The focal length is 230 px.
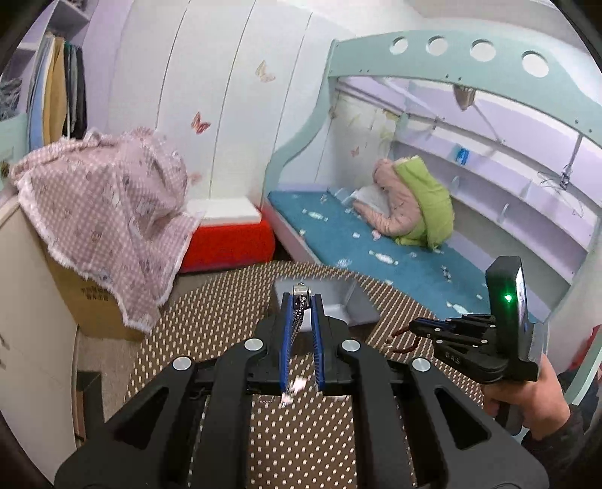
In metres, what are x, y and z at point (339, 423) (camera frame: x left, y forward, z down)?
(-0.047, 0.217, 0.223)

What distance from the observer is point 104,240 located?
0.555m

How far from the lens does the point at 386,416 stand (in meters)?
0.042

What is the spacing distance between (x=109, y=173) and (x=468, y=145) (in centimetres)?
210.6

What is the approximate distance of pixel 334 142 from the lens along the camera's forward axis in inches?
65.03

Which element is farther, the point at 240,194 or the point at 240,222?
the point at 240,194

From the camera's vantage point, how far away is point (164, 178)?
91.9cm

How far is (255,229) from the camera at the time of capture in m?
1.331

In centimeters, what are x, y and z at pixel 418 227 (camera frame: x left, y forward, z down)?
(-72.7, 130.9, -9.0)

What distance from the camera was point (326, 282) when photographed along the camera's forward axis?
35.9 centimetres

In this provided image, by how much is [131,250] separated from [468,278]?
1736 mm

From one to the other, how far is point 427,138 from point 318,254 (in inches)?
57.55

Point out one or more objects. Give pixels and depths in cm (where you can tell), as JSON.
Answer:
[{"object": "silver chain", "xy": [295, 331]}, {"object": "round dotted table", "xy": [210, 323], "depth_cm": 31.1}, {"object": "grey box", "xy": [338, 304], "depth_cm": 39.9}]

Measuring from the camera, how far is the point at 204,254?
1.237 metres

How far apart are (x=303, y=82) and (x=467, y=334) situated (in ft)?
5.265

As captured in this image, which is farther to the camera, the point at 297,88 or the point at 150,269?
the point at 297,88

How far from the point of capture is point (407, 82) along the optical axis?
5.127ft

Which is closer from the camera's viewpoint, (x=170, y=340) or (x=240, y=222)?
(x=170, y=340)
